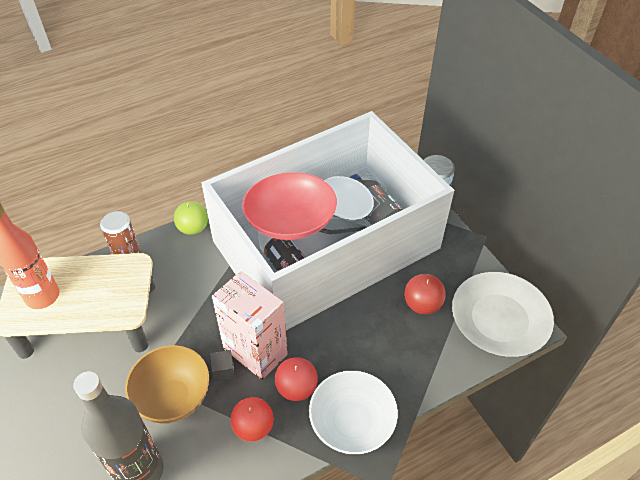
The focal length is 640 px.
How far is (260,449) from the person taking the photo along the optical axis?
1035 millimetres

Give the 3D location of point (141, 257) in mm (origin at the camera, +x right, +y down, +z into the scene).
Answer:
(-325, 32, 1171)

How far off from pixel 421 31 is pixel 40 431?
8.529 ft

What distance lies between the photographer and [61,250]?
87.97 inches

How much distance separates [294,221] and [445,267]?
0.316 meters

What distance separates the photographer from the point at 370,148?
1352 mm

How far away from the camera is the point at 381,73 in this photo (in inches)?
113.26

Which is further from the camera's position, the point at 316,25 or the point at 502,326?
the point at 316,25

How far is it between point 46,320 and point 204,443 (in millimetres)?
339

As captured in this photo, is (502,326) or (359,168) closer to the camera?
(502,326)

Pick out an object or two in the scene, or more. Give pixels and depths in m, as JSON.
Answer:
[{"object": "can", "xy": [119, 233], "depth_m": 1.154}, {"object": "bowl", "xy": [353, 412], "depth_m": 1.071}]

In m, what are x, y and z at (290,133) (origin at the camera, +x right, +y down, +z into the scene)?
(-0.120, -0.435, 2.622)

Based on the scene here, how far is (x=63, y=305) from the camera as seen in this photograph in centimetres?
110.4

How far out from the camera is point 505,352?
1127 mm

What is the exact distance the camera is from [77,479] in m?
1.004

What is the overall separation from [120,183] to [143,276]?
4.585ft

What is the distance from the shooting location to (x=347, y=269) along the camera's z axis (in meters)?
1.147

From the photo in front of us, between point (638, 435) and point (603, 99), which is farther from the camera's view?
point (603, 99)
